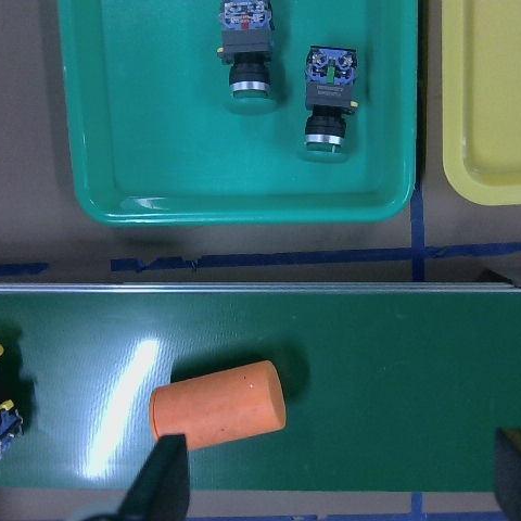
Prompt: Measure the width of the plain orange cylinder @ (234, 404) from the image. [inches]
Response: 1.8 inches

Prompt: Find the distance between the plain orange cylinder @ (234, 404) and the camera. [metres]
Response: 0.322 metres

